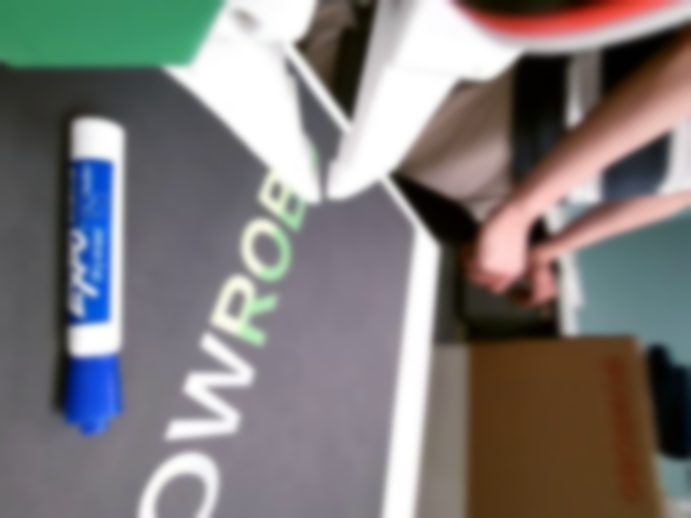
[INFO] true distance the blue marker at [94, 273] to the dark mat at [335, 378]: 18.1cm
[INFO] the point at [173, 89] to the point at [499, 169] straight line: 52.8cm
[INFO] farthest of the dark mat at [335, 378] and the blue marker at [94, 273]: the dark mat
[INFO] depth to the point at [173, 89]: 18.7cm
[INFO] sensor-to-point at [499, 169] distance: 59.7cm
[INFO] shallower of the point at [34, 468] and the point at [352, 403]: the point at [34, 468]
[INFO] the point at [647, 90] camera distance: 37.1cm
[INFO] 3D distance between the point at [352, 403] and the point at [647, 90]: 41.6cm
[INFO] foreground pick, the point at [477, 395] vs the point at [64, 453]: the point at [64, 453]
